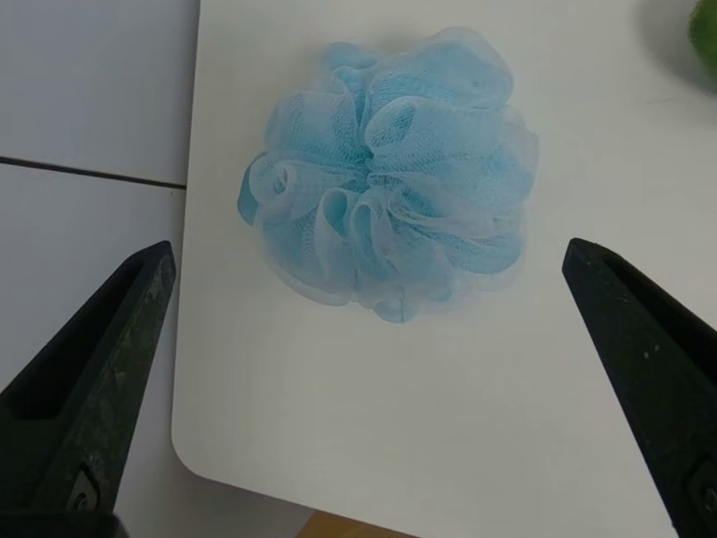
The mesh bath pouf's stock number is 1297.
distance from camera to the point at (x=565, y=128)? Give it in centimeters.
Answer: 29.2 centimetres.
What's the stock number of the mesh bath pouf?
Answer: The mesh bath pouf's stock number is 1297.
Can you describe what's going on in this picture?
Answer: A light blue mesh bath pouf sits on a pale board or tabletop with a rounded corner, seen from above. Two dark gripper fingers reach in from the left and right sides. Part of something green peeks in at the top right corner, and pale tiles or panels with a dark seam show on the left.
How far back from the lens is the point at (x=128, y=308)? Give it in centimeters.
Answer: 9.5 centimetres.
If I drew a straight line from the point at (x=335, y=317) to the blue bath pouf seen at (x=387, y=177), how long would it be? Give it in centimeters.
Answer: 14.1 centimetres.
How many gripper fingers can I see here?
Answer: There are two gripper fingers in view.
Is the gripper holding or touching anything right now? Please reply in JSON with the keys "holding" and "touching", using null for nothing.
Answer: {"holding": null, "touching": null}
